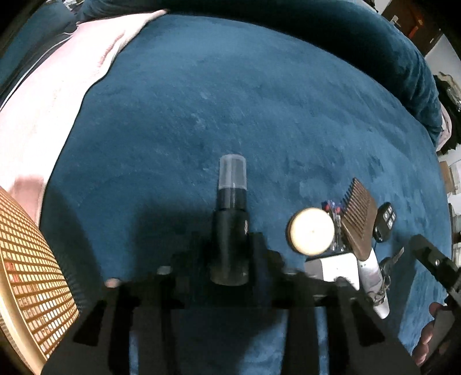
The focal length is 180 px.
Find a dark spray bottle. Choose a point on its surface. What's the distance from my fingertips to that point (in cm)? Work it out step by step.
Where the fingertips would meet: pixel (229, 239), depth ≈ 13.1 cm
Dark spray bottle: pixel (230, 230), depth ≈ 10.8 cm
Forward = object depth − fingertip depth = 10.8 − 13.1 = -2.3 cm
Right of the fingertips ≈ 0.1 cm
Down from the fingertips ≈ -1.2 cm
Total distance = √(forward² + right² + down²) = √((-2.3)² + 0.1² + (-1.2)²) = 2.6 cm
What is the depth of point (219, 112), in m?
0.165
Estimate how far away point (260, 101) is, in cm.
17.9
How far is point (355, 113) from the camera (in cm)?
21.5
